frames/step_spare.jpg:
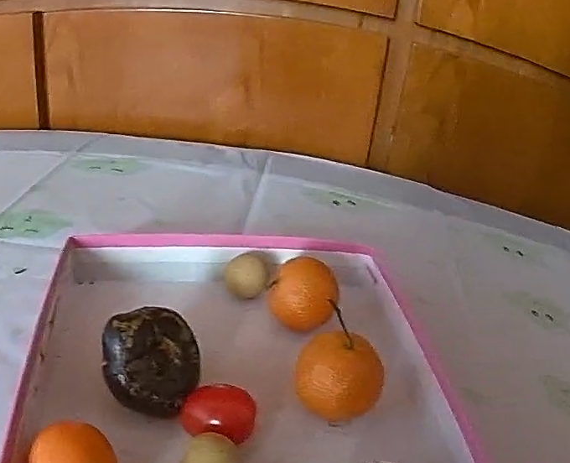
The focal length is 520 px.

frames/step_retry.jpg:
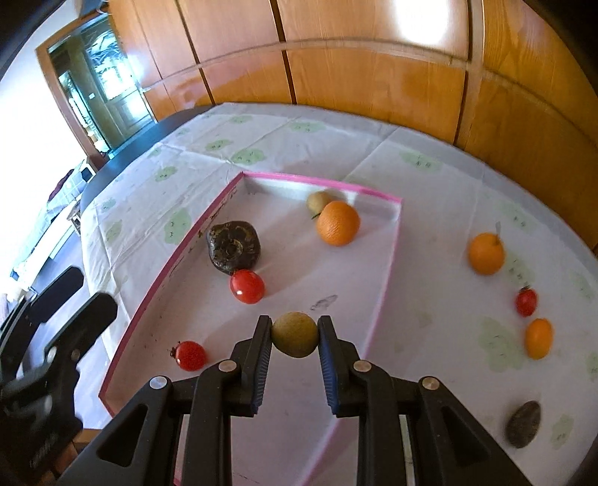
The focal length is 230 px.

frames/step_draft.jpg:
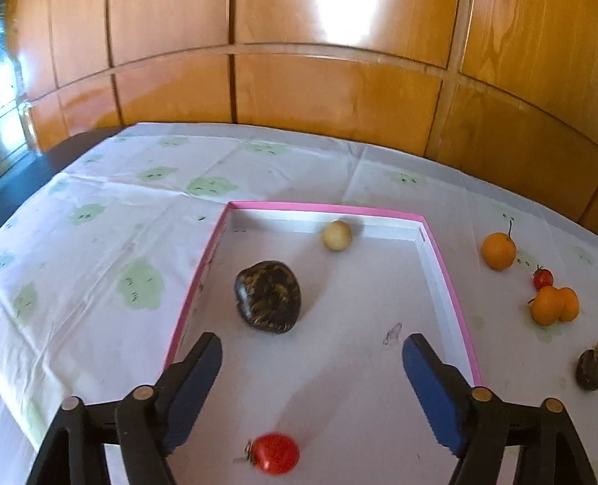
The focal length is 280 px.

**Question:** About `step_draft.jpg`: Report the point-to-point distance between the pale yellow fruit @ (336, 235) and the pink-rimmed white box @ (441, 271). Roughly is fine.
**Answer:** about 0.09m

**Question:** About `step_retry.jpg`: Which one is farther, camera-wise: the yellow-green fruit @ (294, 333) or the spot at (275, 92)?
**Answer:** the spot at (275, 92)

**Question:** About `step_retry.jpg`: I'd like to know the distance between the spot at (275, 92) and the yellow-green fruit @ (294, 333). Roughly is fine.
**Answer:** about 0.58m

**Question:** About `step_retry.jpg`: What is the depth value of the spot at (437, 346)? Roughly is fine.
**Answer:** about 0.15m

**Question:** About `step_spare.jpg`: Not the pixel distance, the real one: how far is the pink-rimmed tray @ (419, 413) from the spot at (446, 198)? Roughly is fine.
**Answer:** about 0.32m

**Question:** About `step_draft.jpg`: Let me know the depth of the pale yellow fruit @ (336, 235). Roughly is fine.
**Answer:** about 0.24m

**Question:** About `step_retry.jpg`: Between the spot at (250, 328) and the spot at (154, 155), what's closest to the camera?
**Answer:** the spot at (250, 328)

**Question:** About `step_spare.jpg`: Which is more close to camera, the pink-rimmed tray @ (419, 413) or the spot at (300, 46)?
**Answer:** the pink-rimmed tray @ (419, 413)

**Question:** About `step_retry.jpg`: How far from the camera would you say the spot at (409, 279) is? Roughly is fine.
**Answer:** about 0.18m

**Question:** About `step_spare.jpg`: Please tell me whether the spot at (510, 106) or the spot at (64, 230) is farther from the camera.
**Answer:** the spot at (510, 106)

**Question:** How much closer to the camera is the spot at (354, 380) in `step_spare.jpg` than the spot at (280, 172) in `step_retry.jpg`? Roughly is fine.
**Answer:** 0.07m

